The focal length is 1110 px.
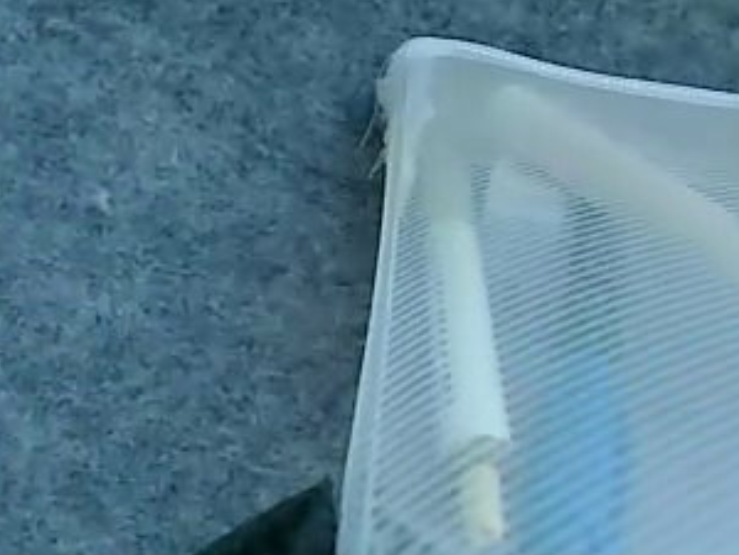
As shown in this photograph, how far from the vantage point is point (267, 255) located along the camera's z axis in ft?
0.854

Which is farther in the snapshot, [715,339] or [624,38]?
[624,38]

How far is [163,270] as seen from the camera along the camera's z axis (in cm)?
25.9

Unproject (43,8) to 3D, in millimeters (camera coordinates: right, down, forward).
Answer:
(-77, -63, 268)

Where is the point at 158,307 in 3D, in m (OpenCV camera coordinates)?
(-0.049, 0.007, 0.257)

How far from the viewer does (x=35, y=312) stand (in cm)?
25.6

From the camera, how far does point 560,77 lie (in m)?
0.260

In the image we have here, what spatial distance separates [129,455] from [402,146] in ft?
0.307

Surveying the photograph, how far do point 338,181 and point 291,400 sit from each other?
5.3 centimetres

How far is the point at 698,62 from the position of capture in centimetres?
27.2

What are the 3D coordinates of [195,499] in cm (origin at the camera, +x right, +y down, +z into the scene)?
(-3.9, 5.0, 25.0)

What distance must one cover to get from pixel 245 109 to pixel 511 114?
2.46 inches

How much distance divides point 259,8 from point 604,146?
88 mm

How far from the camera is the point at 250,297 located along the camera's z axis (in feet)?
0.848

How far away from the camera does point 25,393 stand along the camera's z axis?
0.828 feet

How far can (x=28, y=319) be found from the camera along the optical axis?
0.255m

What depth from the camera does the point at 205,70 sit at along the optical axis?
268 millimetres

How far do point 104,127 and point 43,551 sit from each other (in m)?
0.098

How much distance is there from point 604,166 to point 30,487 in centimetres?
15.0
